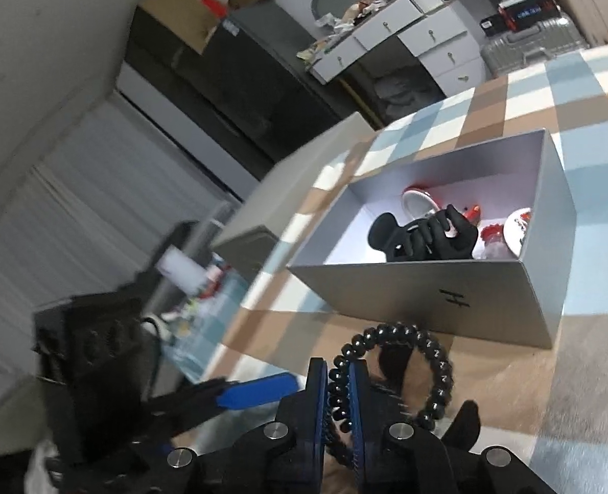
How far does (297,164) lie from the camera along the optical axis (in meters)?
0.695

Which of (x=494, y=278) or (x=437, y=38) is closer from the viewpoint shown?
(x=494, y=278)

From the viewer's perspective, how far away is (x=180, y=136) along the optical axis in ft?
9.900

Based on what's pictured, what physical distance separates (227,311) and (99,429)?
0.837 meters

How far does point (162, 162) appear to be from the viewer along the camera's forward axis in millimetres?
3138

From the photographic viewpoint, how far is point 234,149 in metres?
2.888

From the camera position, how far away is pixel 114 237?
2946mm

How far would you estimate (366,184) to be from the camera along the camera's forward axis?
0.260 metres

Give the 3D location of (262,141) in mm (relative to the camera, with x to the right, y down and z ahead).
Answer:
(-368, -909, 2588)

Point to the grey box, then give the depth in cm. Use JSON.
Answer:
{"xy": [438, 300], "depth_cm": 14.2}

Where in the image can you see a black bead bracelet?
(425, 366)

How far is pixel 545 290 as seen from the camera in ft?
0.329

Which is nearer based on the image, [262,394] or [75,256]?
[262,394]

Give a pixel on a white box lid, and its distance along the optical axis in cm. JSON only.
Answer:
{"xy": [300, 172], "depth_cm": 60.4}

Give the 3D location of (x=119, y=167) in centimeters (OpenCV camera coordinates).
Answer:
(-202.1, -91.8, 294.6)

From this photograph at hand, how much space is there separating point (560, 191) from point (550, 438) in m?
0.120

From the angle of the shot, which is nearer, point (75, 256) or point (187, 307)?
point (187, 307)

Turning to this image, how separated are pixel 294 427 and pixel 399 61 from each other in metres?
2.254

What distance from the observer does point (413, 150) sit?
399 millimetres

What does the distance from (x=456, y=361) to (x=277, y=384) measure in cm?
11.9
